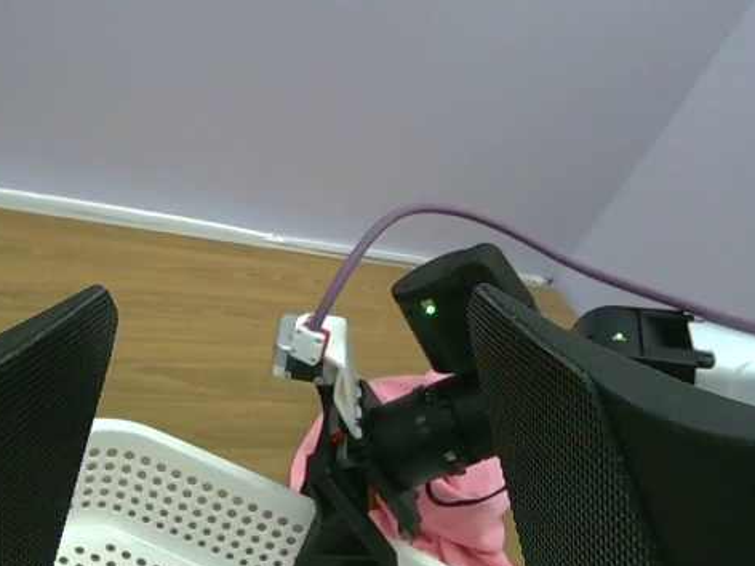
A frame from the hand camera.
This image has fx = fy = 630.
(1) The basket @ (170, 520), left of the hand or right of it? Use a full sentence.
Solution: In this image, the basket @ (170, 520) sits on the gripper's left.
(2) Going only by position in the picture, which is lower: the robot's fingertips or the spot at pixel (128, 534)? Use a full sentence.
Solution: In the picture, the spot at pixel (128, 534) appears lower than the robot's fingertips.
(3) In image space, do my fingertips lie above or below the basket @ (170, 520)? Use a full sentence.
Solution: In the camera image, the fingertips are above the basket @ (170, 520).
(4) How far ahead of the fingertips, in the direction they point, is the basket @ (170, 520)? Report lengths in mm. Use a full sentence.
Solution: Projected onto the approach axis, the distance from the fingertips to the basket @ (170, 520) comes to 33 mm.
